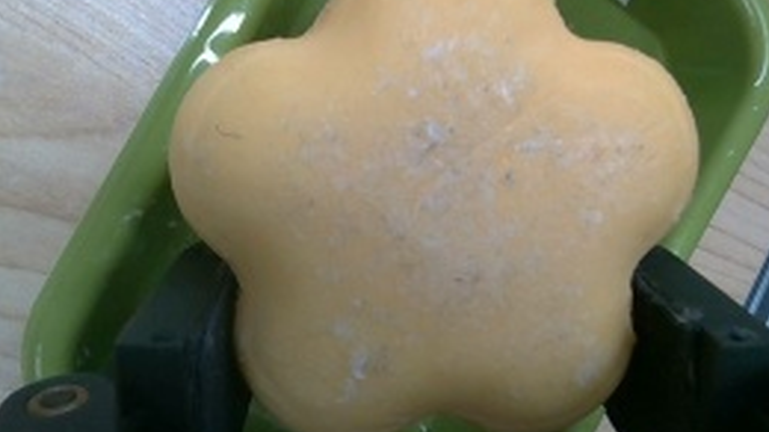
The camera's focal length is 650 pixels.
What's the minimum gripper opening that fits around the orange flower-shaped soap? Looks like 2.3 in.
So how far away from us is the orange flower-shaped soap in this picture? About 2.7 in from the camera.
